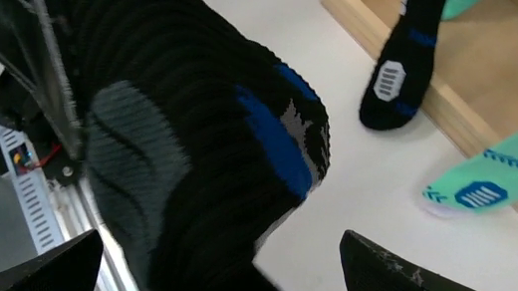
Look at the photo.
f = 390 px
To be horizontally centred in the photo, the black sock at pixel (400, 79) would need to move left.
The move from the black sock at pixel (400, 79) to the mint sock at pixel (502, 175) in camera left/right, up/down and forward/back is 0.061 m to the right, 0.125 m down and 0.097 m back.
